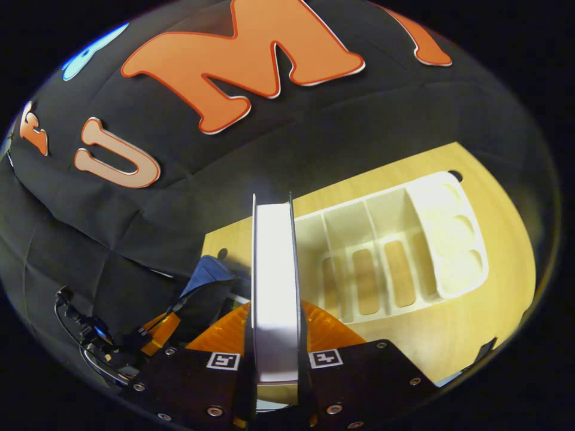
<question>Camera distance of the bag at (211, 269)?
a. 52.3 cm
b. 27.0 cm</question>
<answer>a.</answer>
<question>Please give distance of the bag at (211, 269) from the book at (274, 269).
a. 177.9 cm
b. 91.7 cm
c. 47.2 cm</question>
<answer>c.</answer>
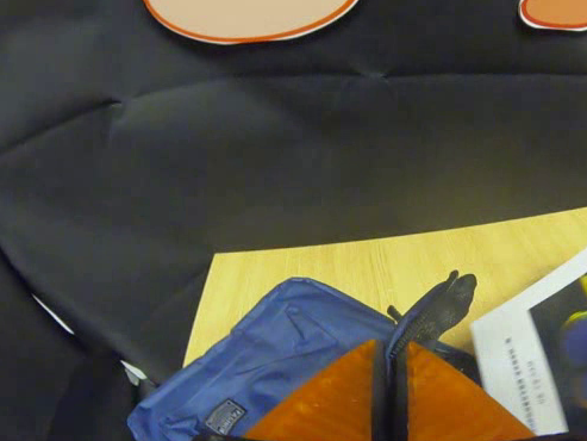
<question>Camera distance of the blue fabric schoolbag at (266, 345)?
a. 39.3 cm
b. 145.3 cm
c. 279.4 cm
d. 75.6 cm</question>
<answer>a.</answer>
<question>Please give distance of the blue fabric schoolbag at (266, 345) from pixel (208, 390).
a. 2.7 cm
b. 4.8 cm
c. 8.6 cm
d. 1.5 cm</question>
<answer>c.</answer>
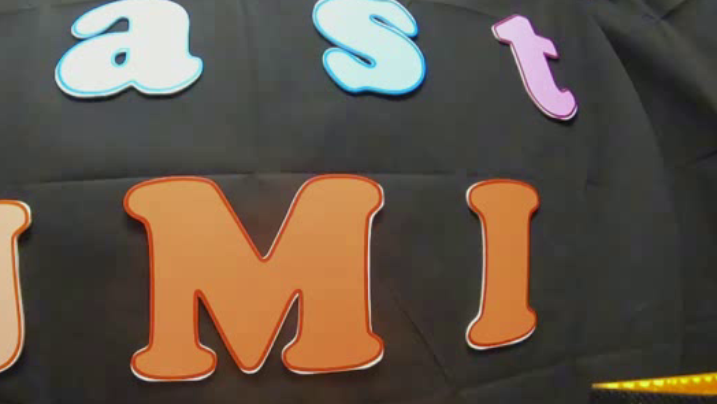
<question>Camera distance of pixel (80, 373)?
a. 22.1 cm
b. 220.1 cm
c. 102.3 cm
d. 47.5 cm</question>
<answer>d.</answer>
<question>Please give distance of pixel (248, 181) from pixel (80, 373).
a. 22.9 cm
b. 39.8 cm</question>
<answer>b.</answer>
